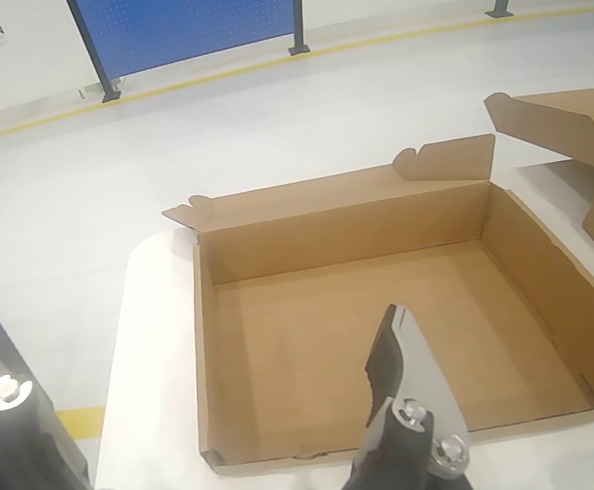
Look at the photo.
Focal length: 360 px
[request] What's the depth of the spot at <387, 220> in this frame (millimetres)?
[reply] 413
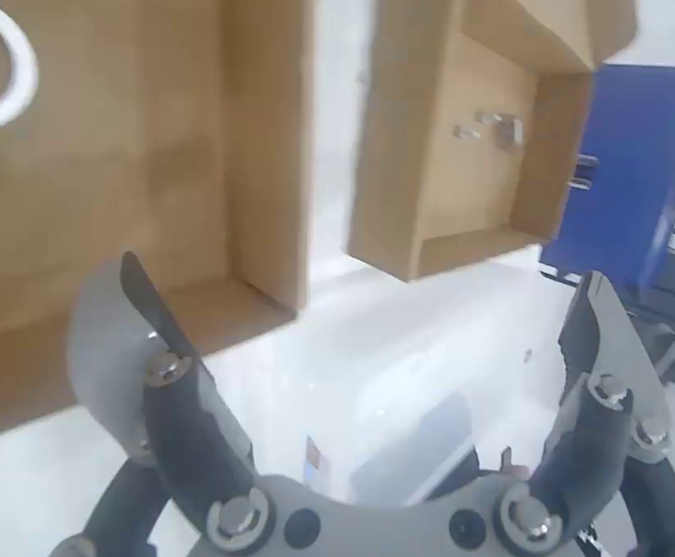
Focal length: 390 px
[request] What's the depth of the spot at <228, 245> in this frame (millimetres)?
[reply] 255
